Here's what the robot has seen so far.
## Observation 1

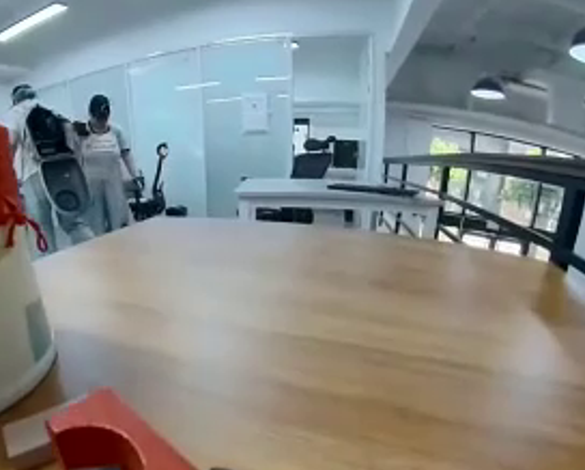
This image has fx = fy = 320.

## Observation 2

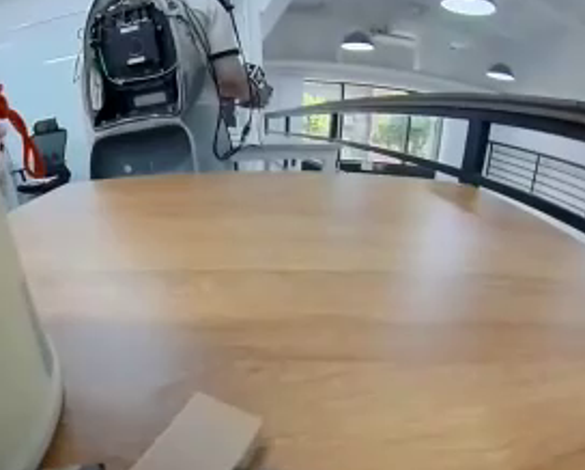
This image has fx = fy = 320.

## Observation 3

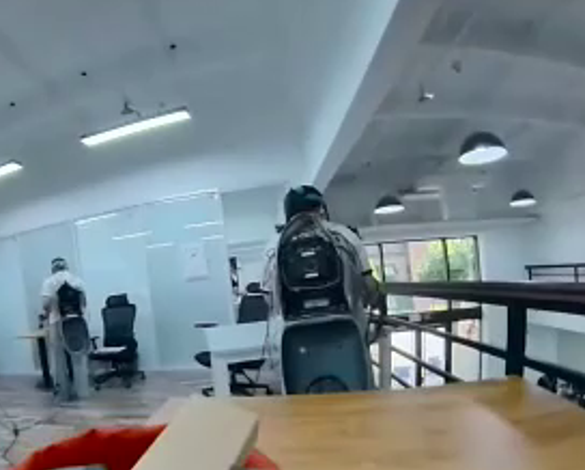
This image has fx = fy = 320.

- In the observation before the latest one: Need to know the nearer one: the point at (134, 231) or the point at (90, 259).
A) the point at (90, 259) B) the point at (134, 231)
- A
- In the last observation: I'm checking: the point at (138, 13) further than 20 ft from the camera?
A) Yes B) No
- B
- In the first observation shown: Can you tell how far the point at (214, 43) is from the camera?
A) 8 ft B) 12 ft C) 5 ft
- B
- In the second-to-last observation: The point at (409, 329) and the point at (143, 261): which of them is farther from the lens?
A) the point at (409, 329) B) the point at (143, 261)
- B
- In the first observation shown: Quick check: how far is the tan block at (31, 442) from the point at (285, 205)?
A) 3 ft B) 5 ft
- B
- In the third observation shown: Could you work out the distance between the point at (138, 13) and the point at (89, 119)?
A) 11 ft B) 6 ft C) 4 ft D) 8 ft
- B
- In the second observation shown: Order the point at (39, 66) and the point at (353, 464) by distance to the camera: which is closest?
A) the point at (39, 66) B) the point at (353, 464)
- B
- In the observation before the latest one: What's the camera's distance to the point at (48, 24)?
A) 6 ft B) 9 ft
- B
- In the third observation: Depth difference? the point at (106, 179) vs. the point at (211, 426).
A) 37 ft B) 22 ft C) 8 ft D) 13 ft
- D
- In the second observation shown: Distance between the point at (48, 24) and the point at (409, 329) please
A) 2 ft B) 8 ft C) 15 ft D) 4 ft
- C
